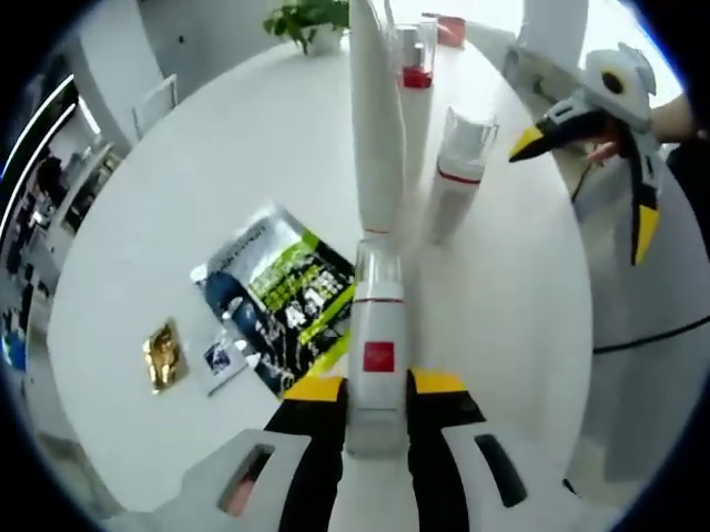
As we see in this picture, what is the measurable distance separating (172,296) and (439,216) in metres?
0.271

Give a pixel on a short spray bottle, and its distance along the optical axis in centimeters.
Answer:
(455, 177), 12.4 centimeters

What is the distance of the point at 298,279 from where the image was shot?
0.626 ft

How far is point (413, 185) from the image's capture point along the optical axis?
19.7cm

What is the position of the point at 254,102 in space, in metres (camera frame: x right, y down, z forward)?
(-0.234, -0.360, 0.392)

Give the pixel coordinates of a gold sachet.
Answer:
(163, 355)

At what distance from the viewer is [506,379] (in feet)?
0.475

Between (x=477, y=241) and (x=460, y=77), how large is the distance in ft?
1.732

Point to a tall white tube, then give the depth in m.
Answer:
[374, 122], 0.088 m

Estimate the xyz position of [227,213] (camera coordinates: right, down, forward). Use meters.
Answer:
(-0.152, -0.060, 0.237)

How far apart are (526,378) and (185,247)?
0.367 meters

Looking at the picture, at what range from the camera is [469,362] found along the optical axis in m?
0.155

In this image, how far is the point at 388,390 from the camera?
0.309ft

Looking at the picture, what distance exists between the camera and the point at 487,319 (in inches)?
6.63

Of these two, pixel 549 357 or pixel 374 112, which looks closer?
pixel 374 112

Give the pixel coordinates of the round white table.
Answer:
[200, 166]

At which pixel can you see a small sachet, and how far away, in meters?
(227,357), 0.164 meters

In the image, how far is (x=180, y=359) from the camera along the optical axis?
0.164 meters

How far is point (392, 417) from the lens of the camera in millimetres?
88

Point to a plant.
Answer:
(311, 19)

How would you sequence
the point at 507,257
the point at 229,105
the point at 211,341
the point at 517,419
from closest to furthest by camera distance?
the point at 517,419 < the point at 211,341 < the point at 507,257 < the point at 229,105

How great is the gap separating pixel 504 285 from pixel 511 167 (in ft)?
0.582

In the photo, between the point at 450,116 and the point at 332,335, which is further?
the point at 332,335
